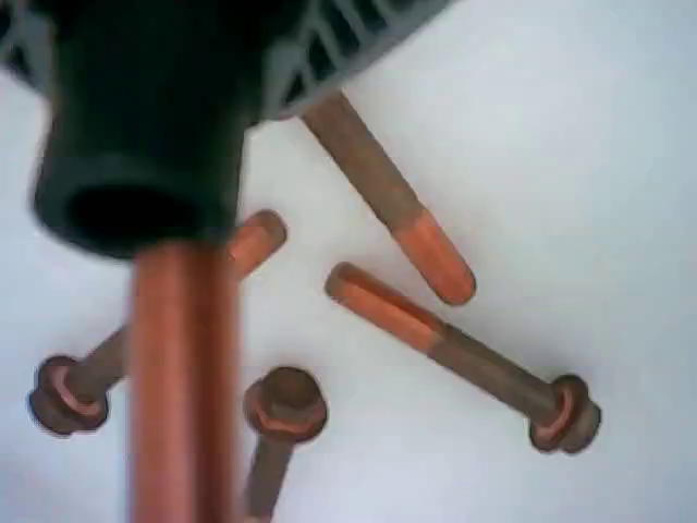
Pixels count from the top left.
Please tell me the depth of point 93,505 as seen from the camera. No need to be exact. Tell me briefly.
Point 93,505 has a depth from the camera of 18 centimeters.
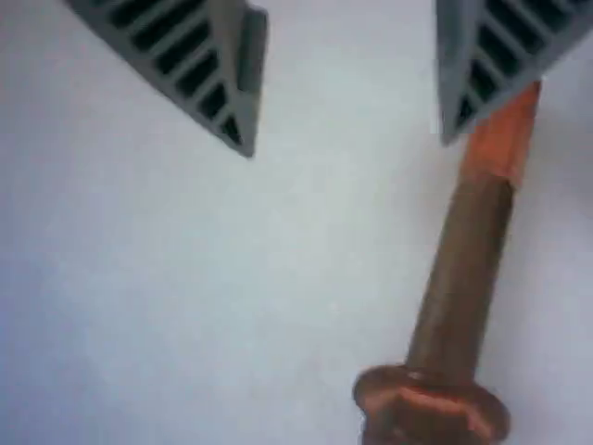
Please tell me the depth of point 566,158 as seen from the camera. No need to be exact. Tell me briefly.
Point 566,158 has a depth from the camera of 17 centimeters.
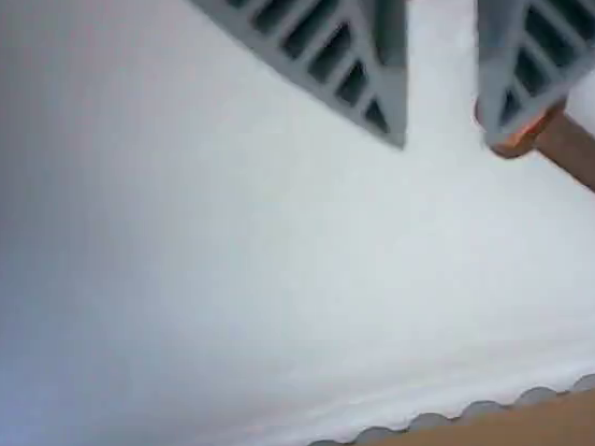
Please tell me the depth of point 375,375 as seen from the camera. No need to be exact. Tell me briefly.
Point 375,375 has a depth from the camera of 21 centimeters.
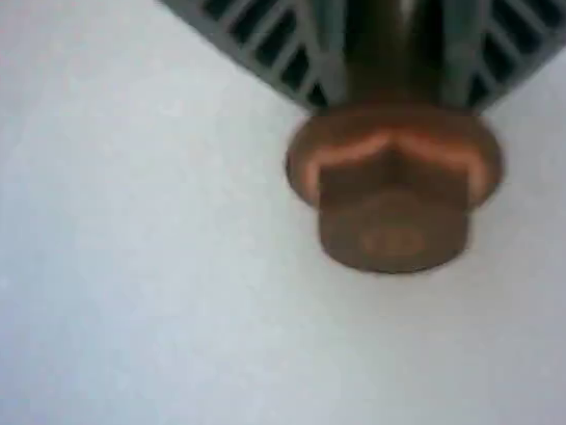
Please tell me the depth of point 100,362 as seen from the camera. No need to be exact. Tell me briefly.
Point 100,362 has a depth from the camera of 16 centimeters.
